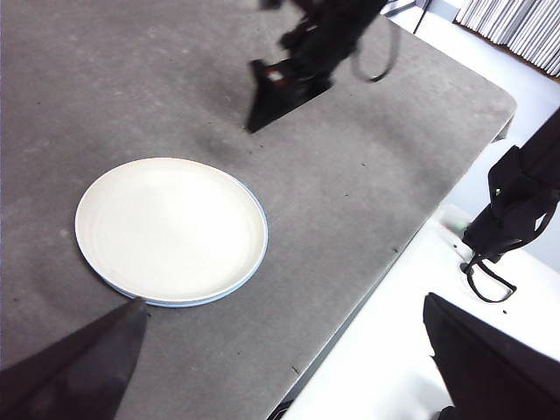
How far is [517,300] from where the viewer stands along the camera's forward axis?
527 millimetres

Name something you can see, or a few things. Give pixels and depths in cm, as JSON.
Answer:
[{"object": "white plate", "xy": [171, 229], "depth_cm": 47.0}, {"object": "desk", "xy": [367, 175], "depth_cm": 62.1}]

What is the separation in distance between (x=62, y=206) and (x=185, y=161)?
15.3cm

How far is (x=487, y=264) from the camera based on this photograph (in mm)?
552

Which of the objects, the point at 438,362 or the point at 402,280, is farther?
the point at 402,280

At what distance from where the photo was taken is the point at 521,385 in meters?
0.08

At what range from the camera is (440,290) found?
511mm

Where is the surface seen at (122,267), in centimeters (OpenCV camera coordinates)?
(-17.5, 6.1, 42.5)

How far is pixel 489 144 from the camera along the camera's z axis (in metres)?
0.78

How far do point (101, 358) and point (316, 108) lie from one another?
2.117 feet

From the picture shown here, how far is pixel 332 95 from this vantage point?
2.419 feet

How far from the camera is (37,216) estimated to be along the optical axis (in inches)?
17.48

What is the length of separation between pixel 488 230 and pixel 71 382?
0.54 m

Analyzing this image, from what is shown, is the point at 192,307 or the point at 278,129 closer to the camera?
the point at 192,307

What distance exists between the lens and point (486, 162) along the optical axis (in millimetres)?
730

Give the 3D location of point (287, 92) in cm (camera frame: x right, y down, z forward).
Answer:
(0.1, -14.1, 47.4)

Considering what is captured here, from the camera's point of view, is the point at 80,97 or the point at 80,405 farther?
the point at 80,97

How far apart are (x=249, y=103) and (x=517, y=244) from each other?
444mm
